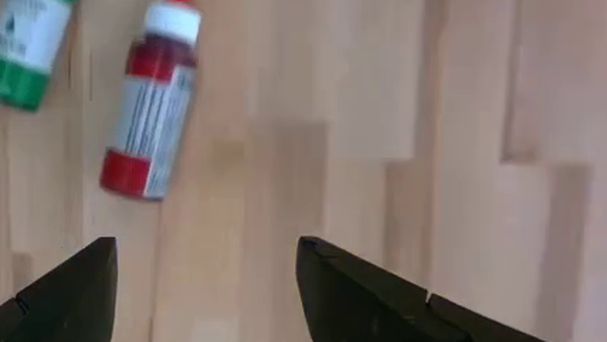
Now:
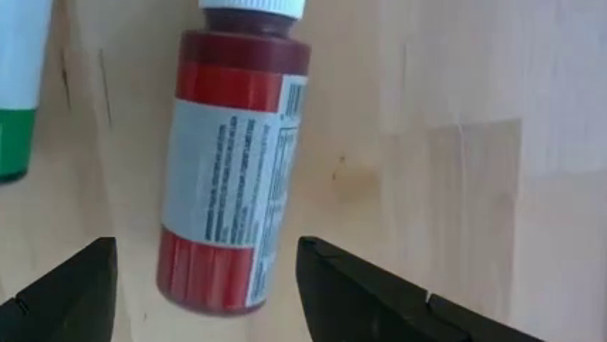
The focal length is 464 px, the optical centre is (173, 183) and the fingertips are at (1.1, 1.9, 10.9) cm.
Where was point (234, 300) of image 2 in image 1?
[136, 187]
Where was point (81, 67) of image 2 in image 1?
[80, 62]
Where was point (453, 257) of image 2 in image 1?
[287, 205]
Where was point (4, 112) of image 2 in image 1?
[32, 69]
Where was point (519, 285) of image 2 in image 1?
[328, 230]
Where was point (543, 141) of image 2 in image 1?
[343, 137]
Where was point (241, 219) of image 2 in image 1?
[144, 142]
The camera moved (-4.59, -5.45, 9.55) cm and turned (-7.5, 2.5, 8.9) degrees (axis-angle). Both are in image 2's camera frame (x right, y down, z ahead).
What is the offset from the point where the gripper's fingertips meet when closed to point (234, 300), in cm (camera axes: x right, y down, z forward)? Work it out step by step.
Same point in image 1: (136, 187)
Lens distortion: small
Corrected for the turn = (136, 187) rotated by (7.5, -2.5, -8.9) degrees = (112, 133)
Shift in y = 133 − 300 = -167 px
Pixels from centre = 133 − 183 = -50 px
Depth = (focal length × move down − pixels from centre × move ahead) / shift = (464 × (-5.45) − (-50) × 9.55) / (-167) = (-2528.8 − (-477.5)) / (-167) = -2051.3 / (-167) = 12.3 cm
Right of the camera = (x − centre x) × depth / focal length = (234 − 173) × 12.3 / 464 = 1.6 cm
Down from the camera = (y − centre y) × depth / focal length = (300 − 183) × 12.3 / 464 = 3.1 cm
Offset = (right, down, depth) − fingertips = (1.6, 3.1, 12.3) − (1.1, 1.9, 10.9) = (0.5, 1.2, 1.4) cm
Between the fingers? maybe
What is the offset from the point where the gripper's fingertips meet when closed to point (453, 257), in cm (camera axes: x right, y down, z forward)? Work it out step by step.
Same point in image 1: (287, 205)
Lens distortion: small
Corrected for the turn = (287, 205) rotated by (7.5, -2.5, -8.9) degrees = (264, 128)
Shift in x = 264 − 453 = -189 px
Pixels from centre = 264 − 173 = 91 px
Depth = (focal length × move right − pixels from centre × move ahead) / shift = (464 × (-4.59) − 91 × 9.55) / (-189) = (-2129.76 − 869.05) / (-189) = -2998.81 / (-189) = 15.9 cm
Right of the camera = (x − centre x) × depth / focal length = (453 − 173) × 15.9 / 464 = 9.6 cm
Down from the camera = (y − centre y) × depth / focal length = (257 − 183) × 15.9 / 464 = 2.5 cm
Offset = (right, down, depth) − fingertips = (9.6, 2.5, 15.9) − (1.1, 1.9, 10.9) = (8.5, 0.6, 5.0) cm
Between the fingers? no
